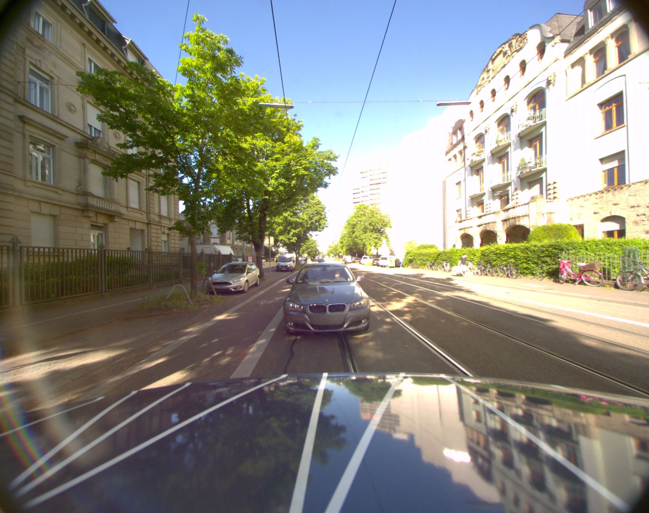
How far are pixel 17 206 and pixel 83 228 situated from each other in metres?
3.11

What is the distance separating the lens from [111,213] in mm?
15369

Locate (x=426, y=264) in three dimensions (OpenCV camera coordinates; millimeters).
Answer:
(10921, 607, 24734)

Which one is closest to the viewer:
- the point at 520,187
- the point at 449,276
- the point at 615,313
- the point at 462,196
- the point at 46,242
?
the point at 615,313

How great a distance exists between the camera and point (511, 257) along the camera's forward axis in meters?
13.5

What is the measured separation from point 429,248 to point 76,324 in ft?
93.0

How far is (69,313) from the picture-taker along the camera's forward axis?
7140 mm

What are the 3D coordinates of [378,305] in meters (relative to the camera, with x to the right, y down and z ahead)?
(1.80, 1.58, 7.73)

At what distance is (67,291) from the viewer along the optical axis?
814 cm

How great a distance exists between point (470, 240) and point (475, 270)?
36.8 feet

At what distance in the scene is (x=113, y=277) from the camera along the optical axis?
31.3 feet

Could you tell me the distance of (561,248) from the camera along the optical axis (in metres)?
10.8

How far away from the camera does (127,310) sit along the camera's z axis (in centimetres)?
763

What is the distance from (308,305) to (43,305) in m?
8.88

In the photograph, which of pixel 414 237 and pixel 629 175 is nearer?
pixel 629 175

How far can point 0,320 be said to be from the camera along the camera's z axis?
6.03 metres

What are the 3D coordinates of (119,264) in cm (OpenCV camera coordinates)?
(-899, 24, 991)

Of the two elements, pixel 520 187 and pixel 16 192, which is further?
pixel 520 187

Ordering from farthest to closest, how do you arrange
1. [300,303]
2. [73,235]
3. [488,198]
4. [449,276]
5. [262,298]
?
[488,198] > [449,276] > [73,235] > [262,298] > [300,303]

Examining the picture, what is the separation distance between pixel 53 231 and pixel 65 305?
8657 millimetres

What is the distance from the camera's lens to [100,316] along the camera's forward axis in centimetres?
681

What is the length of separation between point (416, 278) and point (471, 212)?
13.9m

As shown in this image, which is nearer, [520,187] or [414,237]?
[520,187]
